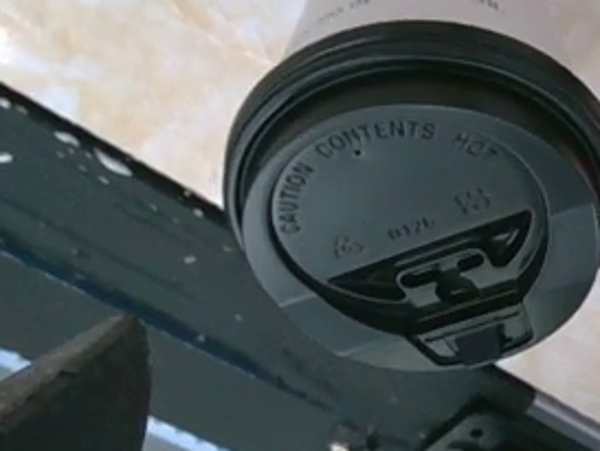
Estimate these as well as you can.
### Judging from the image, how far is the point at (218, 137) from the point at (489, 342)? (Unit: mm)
160 mm

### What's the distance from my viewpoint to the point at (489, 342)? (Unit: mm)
218 mm

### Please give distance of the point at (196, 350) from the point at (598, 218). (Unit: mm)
250 mm

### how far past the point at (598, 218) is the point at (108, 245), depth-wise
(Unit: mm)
193 mm

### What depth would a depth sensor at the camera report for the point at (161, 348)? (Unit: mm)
415 mm

